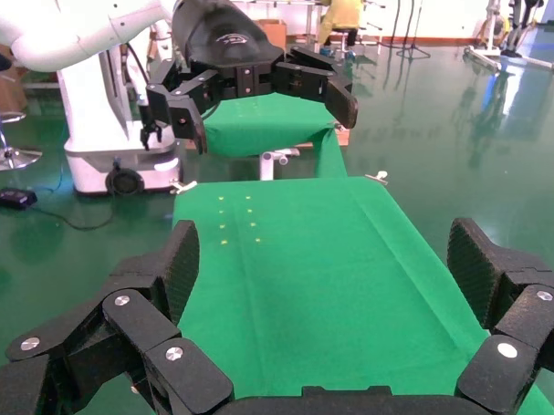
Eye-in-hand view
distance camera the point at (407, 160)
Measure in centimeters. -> About 246.2 centimeters from the camera.
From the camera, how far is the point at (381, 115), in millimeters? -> It's 3099 millimeters away.
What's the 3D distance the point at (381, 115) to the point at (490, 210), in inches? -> ~53.2 inches
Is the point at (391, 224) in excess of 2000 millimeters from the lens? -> Nope
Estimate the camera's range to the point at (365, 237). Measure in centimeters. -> It's about 88.5 centimeters away.
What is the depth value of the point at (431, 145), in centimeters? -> Estimated at 263.2 centimeters.
